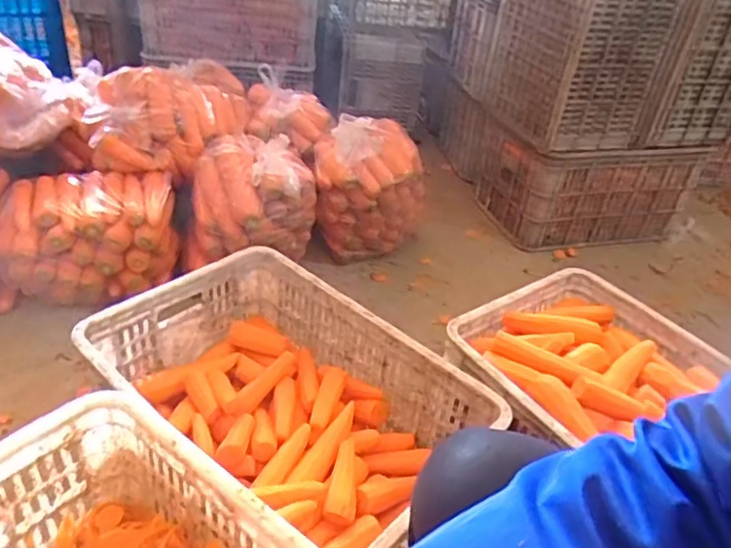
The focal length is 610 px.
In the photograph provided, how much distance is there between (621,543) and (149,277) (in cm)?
115.5

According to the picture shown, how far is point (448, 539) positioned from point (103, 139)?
122.7 centimetres

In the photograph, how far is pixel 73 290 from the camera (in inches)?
48.62

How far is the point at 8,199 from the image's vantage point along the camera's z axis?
4.116 feet

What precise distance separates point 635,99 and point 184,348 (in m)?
1.18

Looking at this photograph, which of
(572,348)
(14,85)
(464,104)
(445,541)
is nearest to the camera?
(445,541)

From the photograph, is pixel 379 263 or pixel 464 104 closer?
pixel 379 263

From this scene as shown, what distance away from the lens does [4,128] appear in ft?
4.17

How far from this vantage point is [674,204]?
171.0 centimetres

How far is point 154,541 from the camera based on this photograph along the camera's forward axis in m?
0.67

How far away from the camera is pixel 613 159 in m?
1.56

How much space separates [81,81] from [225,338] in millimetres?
941

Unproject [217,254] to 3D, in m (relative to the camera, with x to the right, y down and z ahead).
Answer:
(-0.325, -0.044, 1.338)

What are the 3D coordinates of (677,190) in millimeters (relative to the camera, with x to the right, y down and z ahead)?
(848, -228, 1671)

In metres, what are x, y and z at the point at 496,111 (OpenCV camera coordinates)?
(0.348, -0.430, 1.628)

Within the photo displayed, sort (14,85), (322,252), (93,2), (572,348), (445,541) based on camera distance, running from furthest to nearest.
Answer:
(93,2) → (322,252) → (14,85) → (572,348) → (445,541)

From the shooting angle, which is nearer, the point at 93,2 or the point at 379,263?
the point at 379,263

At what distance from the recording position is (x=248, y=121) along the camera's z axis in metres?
1.55

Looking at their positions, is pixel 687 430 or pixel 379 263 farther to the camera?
pixel 379 263

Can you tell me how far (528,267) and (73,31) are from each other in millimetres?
2014

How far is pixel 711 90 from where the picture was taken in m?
1.47

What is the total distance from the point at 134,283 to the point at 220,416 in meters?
0.51

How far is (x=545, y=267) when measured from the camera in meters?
1.62
